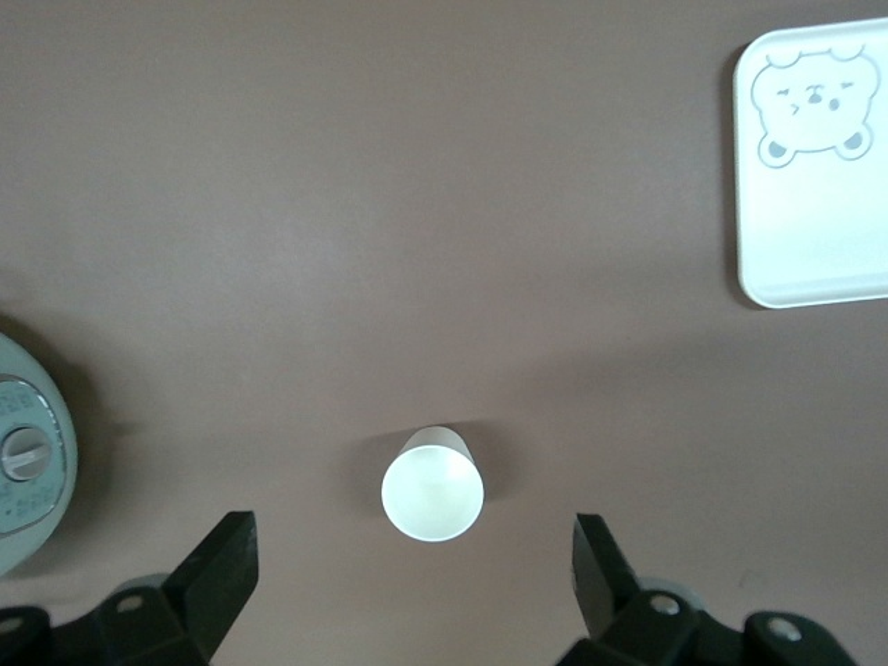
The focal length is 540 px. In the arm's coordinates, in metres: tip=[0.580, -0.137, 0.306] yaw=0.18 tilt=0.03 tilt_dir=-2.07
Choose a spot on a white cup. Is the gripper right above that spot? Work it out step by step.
White cup: pixel (433, 486)
Going straight down, the gripper lands at: (443, 370)
Offset right in the image ≈ -0.006 m
Offset up in the image ≈ -0.073 m
Image right, in the arm's axes = (cos(yaw), sin(yaw)) = (cos(0.18), sin(0.18)) = (0.984, 0.179)
Image up, in the arm's axes = (-sin(yaw), cos(yaw)) = (-0.179, 0.984)
Move = offset right × image right + offset up × image up = -0.006 × (0.984, 0.179) + (-0.073) × (-0.179, 0.984) = (0.007, -0.073) m
Goal = tip + move = (0.580, -0.137) + (0.007, -0.073) = (0.587, -0.210) m
Distance to move = √(0.007² + (-0.073)²) = 0.073 m
Lined up (within 0.02 m)? 0.073 ≥ 0.02, so no
